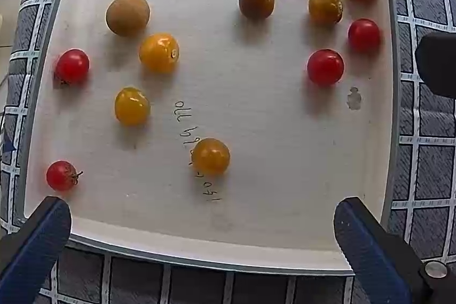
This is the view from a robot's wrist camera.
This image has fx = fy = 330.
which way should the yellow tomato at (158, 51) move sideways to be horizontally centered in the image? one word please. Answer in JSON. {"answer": "right"}
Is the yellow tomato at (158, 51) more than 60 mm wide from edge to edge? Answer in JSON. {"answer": false}
